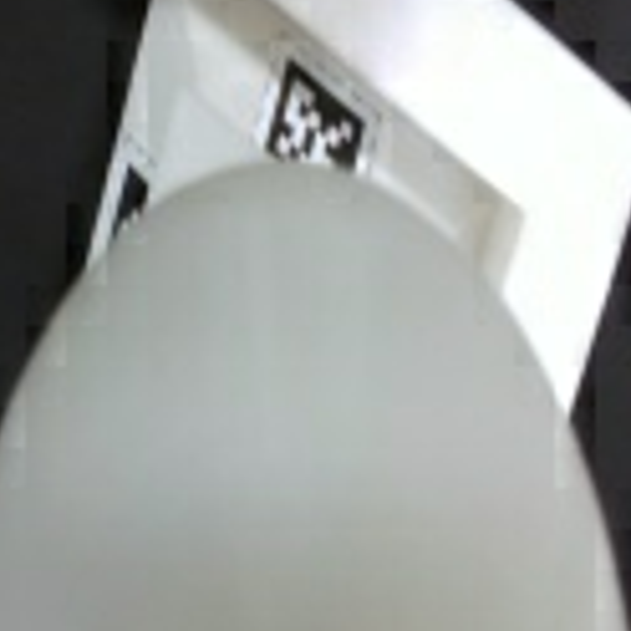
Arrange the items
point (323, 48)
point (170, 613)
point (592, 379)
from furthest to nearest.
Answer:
point (592, 379), point (323, 48), point (170, 613)

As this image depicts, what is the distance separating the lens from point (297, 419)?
66 mm

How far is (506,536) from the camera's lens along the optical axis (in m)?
0.067

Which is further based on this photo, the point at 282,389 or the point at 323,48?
the point at 323,48

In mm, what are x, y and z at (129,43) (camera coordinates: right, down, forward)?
(-46, -38, 195)

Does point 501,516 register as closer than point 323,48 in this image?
Yes

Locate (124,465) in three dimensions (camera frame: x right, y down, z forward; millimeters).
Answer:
(-16, 7, 65)

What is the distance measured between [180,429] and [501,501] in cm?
2.6

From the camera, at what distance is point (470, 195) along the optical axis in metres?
0.192

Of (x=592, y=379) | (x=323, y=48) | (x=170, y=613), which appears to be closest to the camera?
(x=170, y=613)

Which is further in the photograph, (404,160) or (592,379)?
(592,379)

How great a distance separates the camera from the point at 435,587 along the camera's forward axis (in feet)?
0.216

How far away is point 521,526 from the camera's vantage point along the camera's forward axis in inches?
2.65

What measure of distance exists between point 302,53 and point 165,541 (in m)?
0.128

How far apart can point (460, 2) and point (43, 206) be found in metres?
0.104

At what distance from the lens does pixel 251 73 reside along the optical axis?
0.599 ft

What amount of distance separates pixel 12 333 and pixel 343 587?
15.8 cm

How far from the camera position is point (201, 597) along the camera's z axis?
0.210ft

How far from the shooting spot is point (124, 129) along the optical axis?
186 millimetres

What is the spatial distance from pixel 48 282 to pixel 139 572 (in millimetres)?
147

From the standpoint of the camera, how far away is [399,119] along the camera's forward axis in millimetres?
188

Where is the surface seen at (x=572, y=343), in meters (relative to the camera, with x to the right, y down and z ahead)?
(0.055, 0.003, 0.180)
